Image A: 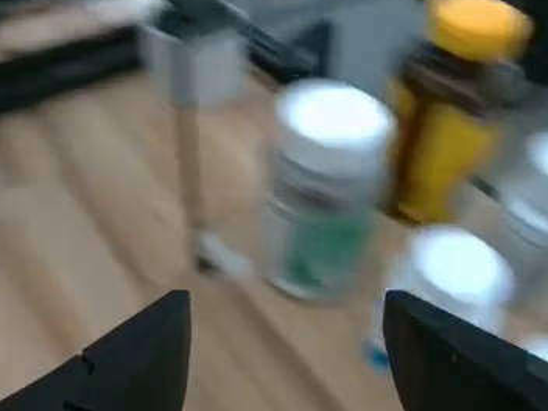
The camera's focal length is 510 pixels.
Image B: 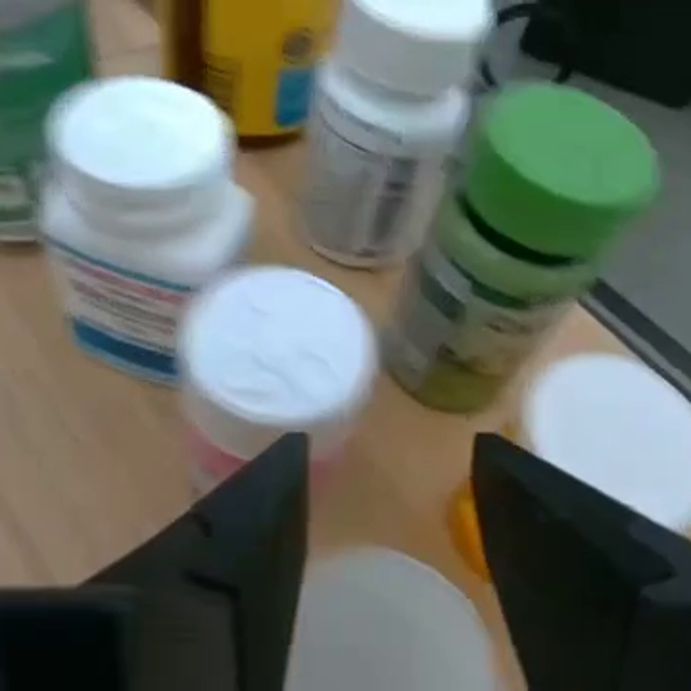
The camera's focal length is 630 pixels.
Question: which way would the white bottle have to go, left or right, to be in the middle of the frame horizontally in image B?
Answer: right

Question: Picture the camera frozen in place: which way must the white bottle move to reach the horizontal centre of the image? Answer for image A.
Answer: left

